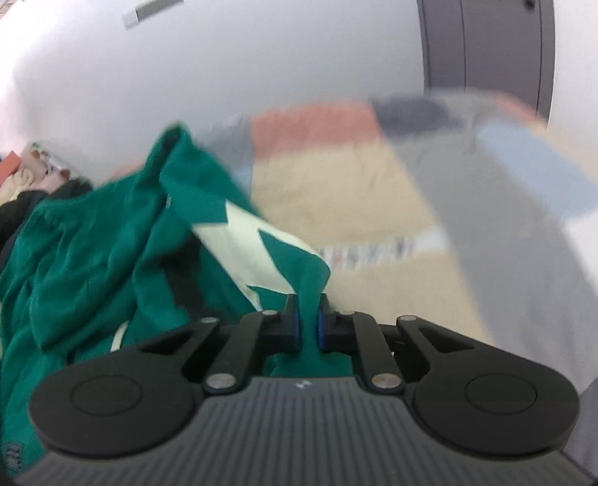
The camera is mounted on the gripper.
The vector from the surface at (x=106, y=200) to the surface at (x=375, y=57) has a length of 1528 millimetres.
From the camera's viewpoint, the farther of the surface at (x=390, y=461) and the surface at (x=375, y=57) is the surface at (x=375, y=57).
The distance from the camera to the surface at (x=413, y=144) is 396 millimetres.
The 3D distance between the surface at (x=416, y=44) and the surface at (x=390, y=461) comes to 1820 millimetres.
